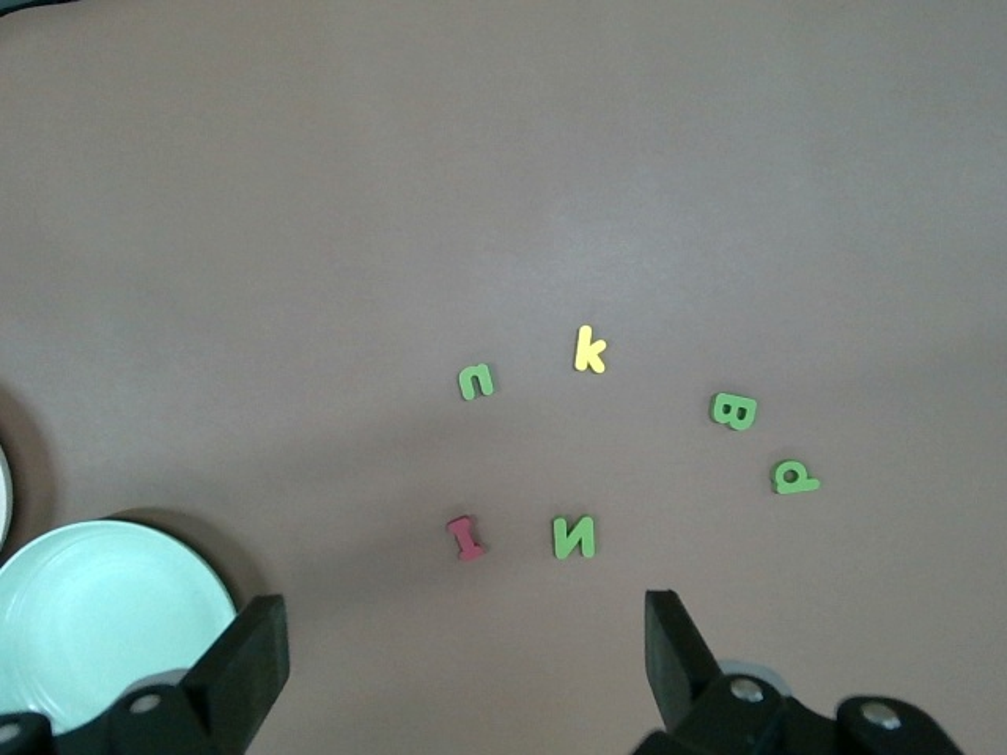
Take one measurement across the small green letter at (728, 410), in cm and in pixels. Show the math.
Physical size ~ 3.2 cm
Opposite edges: (712, 407), (753, 416)
Size in the image = sqrt((753 - 712)**2 + (416 - 407)**2) = 42 px
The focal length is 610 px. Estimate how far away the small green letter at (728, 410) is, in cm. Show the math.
Distance = focal length * physical size / size in the image = 610 * 3.2 / 42 = 46.5 cm
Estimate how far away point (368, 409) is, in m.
0.463
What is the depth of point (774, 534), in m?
0.467
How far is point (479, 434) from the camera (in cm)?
46.4
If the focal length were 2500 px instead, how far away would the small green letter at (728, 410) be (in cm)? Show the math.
Distance = focal length * physical size / size in the image = 2500 * 3.2 / 42 = 190.5 cm
